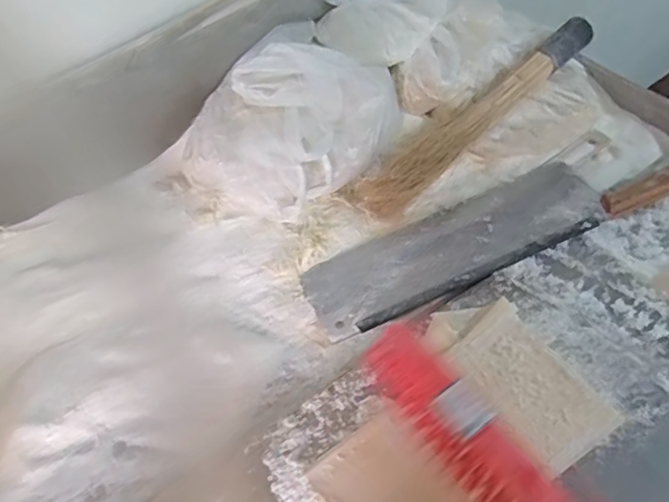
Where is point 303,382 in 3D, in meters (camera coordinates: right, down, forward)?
(-0.032, 0.136, 0.617)

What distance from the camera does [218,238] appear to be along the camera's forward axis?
0.703 meters

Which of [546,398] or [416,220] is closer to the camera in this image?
[546,398]

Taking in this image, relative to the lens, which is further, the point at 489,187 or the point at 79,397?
the point at 489,187

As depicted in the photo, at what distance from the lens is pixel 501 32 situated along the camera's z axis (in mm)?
797

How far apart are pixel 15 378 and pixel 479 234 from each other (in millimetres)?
533

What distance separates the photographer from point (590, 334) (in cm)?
59.1

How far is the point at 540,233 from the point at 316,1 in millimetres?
420

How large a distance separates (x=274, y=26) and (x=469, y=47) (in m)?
0.256

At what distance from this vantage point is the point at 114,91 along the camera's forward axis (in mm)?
682

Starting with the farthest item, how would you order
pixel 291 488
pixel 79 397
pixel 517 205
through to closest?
pixel 517 205
pixel 79 397
pixel 291 488

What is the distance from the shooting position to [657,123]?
0.769 m

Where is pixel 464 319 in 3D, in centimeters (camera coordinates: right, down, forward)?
(13.2, 6.9, 60.5)

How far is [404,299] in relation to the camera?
63.9 cm

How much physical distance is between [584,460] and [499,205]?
0.994ft

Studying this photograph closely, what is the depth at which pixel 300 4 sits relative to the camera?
0.779 metres

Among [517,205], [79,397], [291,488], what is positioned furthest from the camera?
[517,205]

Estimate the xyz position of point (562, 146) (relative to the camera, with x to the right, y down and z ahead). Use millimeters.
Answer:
(292, -134, 763)

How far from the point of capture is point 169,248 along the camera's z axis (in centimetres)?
69.4

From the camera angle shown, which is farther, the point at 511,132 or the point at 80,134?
the point at 511,132

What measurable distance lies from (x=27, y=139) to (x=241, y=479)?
437mm

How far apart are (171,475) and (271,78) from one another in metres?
0.432

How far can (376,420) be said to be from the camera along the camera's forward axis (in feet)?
1.806
